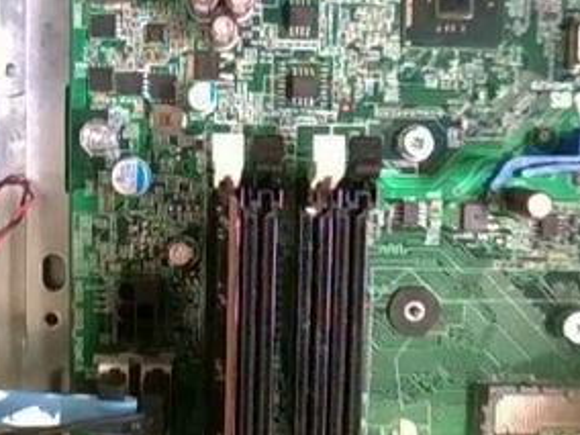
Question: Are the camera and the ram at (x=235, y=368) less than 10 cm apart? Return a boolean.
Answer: False

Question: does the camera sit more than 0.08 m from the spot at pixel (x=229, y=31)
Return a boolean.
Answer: True

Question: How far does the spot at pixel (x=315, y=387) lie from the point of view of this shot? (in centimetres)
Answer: 18.5 cm.

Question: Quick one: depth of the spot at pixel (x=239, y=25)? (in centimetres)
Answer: 18.3 cm.

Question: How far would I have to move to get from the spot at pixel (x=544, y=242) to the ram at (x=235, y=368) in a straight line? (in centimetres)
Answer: 7.8 cm.

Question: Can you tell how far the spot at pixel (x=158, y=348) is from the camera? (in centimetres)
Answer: 18.1 cm.

